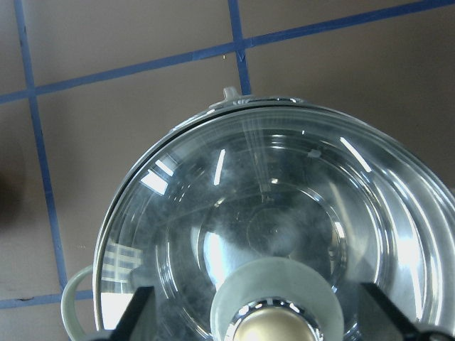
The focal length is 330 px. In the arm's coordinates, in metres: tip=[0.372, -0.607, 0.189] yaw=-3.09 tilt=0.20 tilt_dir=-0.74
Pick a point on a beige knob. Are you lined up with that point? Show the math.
Beige knob: pixel (272, 323)
Where the gripper would land: (254, 291)
Gap right in the image ≈ 0.010 m
Gap up in the image ≈ -0.007 m
Image right, in the arm's axes = (cos(yaw), sin(yaw)) = (cos(-3.09), sin(-3.09)) = (-0.999, -0.052)
Image up, in the arm's axes = (-sin(yaw), cos(yaw)) = (0.052, -0.999)
Move = gap right × image right + gap up × image up = 0.010 × (-0.999, -0.052) + (-0.007) × (0.052, -0.999) = (-0.010, 0.006) m
Target = tip + move = (0.372, -0.607) + (-0.010, 0.006) = (0.362, -0.601) m
Distance to move = √((-0.010)² + 0.006²) = 0.012 m
Lined up (within 0.02 m)? 0.012 < 0.02, so yes
